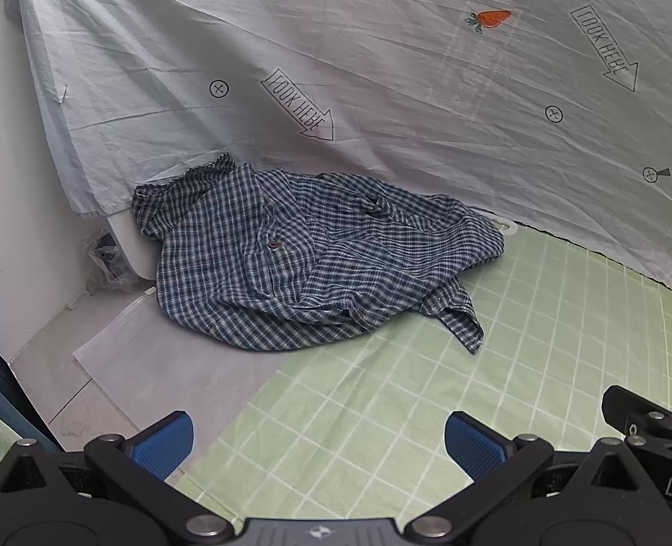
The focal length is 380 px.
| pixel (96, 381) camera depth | 37.0 cm |
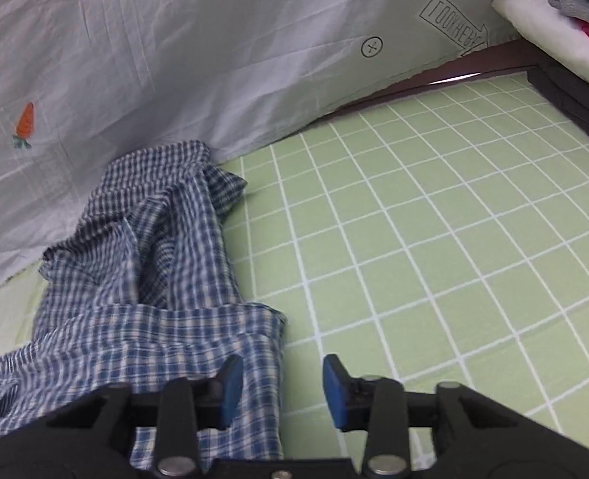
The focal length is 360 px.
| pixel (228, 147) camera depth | 42.4 cm |
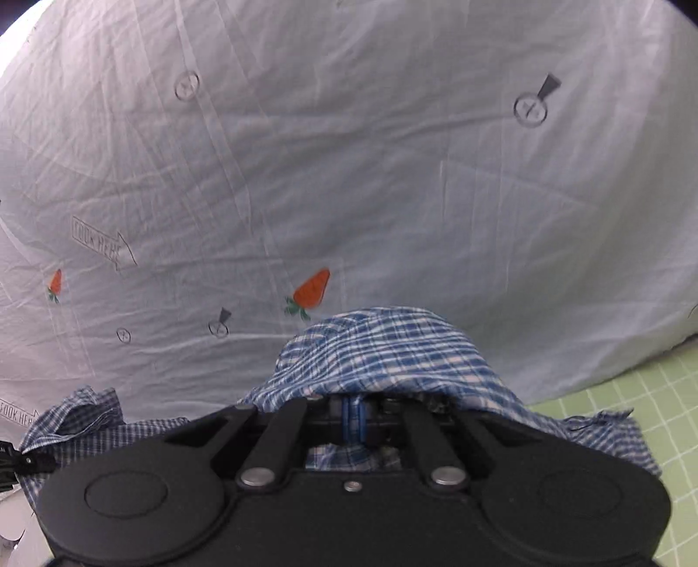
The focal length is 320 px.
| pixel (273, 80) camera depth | 21.6 cm |
